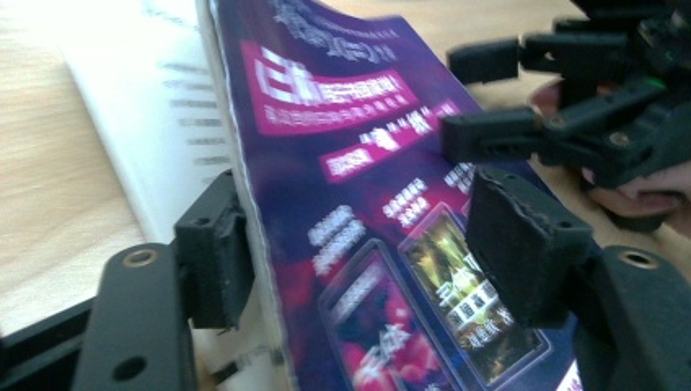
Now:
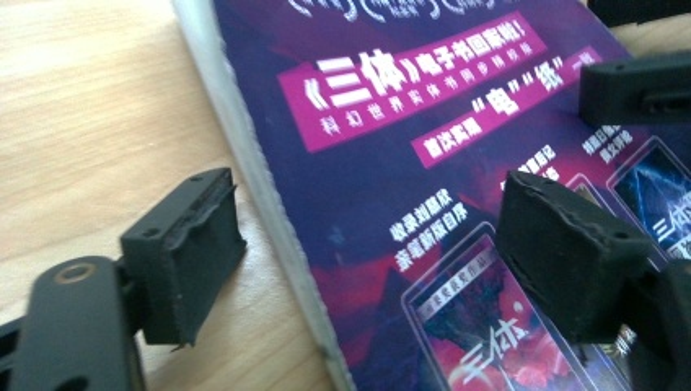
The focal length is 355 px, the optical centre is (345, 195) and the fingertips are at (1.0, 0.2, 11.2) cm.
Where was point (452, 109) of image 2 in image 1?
[346, 138]
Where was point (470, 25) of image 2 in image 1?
[357, 72]
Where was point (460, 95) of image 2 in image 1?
[351, 128]
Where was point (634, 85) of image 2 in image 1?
[473, 132]
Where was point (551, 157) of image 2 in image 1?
[420, 187]
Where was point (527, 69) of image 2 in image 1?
[401, 115]
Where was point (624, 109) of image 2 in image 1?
[469, 150]
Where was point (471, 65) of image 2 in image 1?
[359, 105]
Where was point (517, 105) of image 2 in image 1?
[394, 143]
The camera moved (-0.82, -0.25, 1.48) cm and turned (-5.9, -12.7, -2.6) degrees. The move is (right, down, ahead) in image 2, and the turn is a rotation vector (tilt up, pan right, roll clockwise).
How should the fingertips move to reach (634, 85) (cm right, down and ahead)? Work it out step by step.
In image 1: (473, 132)
Lens distortion: small
Without the rotation = (473, 132) rotated by (5.9, 12.7, 2.6) degrees = (580, 92)
Parallax in x = 580 − 634 = -54 px
Pixels from centre = 580 − 345 = 235 px
Depth = (focal length × move right − pixels from centre × move ahead) ÷ parallax = (355 × (-0.82) − 235 × 1.48) ÷ (-54) = (-291.1 − 347.8) ÷ (-54) = -638.9 ÷ (-54) = 11.8 cm
Right of the camera = (x − centre x) × depth ÷ focal length = (634 − 345) × 11.8 ÷ 355 = 9.6 cm
Down from the camera = (y − centre y) × depth ÷ focal length = (85 − 195) × 11.8 ÷ 355 = -3.7 cm
Offset = (right, down, depth) − fingertips = (9.6, -3.7, 11.8) − (1.0, 0.2, 11.2) = (8.6, -3.9, 0.6) cm
Between the fingers? no
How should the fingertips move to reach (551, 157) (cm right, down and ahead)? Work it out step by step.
In image 1: (420, 187)
Lens distortion: small
Without the rotation = (420, 187) rotated by (5.9, 12.7, 2.6) degrees = (510, 154)
Parallax in x = 510 − 551 = -41 px
Pixels from centre = 510 − 345 = 165 px
Depth = (focal length × move right − pixels from centre × move ahead) ÷ parallax = (355 × (-0.82) − 165 × 1.48) ÷ (-41) = (-291.1 − 244.2) ÷ (-41) = -535.3 ÷ (-41) = 13.1 cm
Right of the camera = (x − centre x) × depth ÷ focal length = (551 − 345) × 13.1 ÷ 355 = 7.6 cm
Down from the camera = (y − centre y) × depth ÷ focal length = (157 − 195) × 13.1 ÷ 355 = -1.4 cm
Offset = (right, down, depth) − fingertips = (7.6, -1.4, 13.1) − (1.0, 0.2, 11.2) = (6.6, -1.6, 1.9) cm
Between the fingers? no
